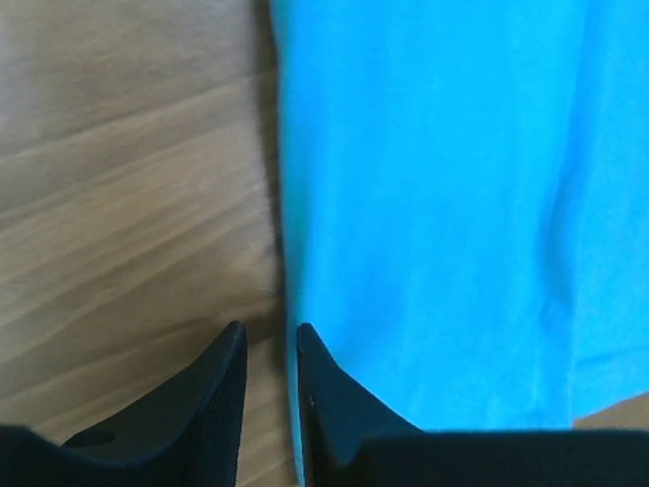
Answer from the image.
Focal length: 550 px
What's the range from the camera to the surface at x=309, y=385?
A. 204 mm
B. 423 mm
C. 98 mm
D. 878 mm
C. 98 mm
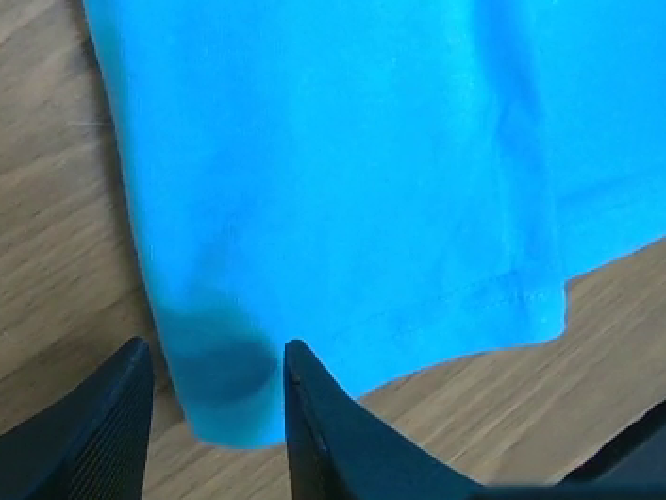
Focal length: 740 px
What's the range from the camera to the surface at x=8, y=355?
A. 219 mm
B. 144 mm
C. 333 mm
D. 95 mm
B. 144 mm
